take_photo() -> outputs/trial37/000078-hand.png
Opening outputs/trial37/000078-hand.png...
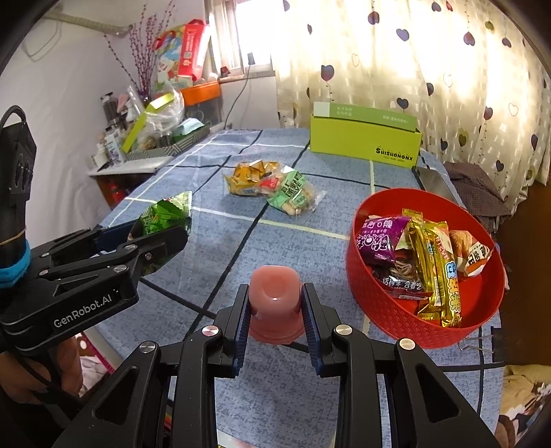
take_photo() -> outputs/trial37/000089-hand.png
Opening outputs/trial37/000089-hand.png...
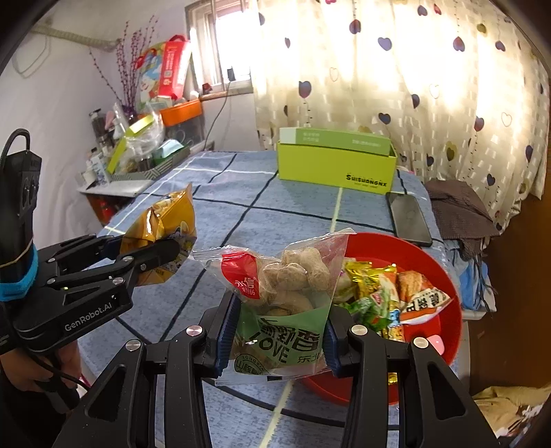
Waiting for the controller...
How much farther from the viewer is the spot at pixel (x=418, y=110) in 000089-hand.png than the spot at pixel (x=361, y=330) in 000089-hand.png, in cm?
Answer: 44.7 cm
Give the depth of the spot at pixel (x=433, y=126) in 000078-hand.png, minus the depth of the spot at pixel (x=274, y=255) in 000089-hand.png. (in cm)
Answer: 23.4 cm
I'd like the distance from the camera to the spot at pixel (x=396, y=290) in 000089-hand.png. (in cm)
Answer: 20.0 cm
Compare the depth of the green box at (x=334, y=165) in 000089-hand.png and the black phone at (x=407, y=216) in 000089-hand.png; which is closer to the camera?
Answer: The black phone
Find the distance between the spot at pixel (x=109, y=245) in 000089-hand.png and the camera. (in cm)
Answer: 14.1 cm
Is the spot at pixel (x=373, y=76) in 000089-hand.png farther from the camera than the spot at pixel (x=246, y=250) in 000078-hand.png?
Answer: Yes
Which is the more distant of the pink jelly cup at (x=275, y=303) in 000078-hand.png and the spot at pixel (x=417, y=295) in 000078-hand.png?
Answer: The spot at pixel (x=417, y=295) in 000078-hand.png
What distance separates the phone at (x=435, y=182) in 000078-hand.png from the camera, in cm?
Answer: 35.0 cm
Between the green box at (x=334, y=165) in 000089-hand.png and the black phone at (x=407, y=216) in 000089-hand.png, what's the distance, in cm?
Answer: 18.9 cm
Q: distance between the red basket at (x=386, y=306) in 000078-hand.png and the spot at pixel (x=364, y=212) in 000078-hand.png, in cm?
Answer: 12.7 cm
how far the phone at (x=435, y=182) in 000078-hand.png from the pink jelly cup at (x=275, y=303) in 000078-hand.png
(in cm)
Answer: 45.2 cm
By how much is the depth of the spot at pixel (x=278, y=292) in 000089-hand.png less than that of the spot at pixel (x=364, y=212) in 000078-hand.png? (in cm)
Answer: 15.6 cm
